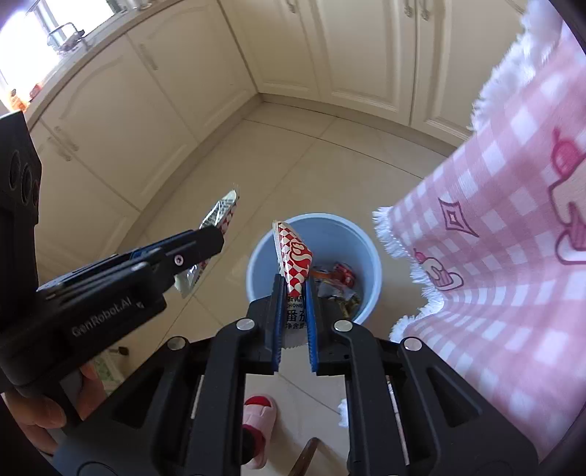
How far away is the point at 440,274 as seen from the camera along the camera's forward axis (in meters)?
0.16

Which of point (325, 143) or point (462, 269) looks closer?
point (462, 269)

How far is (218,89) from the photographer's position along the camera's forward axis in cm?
89.1

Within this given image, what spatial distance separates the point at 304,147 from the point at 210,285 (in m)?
0.65

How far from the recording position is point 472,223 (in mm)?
97

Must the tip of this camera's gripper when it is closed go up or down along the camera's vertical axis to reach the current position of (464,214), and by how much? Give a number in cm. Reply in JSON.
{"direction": "up", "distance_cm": 4.3}

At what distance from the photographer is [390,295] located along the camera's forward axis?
57.1cm

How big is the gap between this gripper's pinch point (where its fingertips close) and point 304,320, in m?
0.02

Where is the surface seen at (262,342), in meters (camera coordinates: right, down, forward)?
(-0.011, 0.042, 0.073)

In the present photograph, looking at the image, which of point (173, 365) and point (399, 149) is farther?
point (399, 149)

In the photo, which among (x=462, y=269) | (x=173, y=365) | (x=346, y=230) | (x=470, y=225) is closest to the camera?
(x=173, y=365)

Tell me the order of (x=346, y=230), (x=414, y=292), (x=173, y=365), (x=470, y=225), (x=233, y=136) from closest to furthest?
(x=173, y=365) → (x=470, y=225) → (x=346, y=230) → (x=414, y=292) → (x=233, y=136)

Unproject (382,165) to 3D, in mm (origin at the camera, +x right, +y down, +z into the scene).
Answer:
(327, -225, 774)

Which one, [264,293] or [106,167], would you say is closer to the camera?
[264,293]

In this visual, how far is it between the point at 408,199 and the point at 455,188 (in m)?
0.07

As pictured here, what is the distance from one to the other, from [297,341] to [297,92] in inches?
41.86

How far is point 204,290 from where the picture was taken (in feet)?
2.33

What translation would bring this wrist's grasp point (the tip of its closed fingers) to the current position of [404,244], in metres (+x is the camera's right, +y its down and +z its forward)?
(0.099, -0.020, 0.059)

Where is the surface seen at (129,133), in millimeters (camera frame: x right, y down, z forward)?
(-650, -364, 658)

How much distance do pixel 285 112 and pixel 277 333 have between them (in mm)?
1164

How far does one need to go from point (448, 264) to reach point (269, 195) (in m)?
0.73

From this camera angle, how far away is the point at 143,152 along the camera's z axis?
0.75 m

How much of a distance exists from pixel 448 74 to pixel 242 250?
879 mm

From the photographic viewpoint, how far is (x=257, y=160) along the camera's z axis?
3.055 feet

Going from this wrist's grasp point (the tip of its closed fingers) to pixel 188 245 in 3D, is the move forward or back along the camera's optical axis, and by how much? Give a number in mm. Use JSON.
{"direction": "back", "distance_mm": 18}

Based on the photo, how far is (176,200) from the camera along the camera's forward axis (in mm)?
951

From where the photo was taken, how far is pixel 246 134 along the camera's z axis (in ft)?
3.42
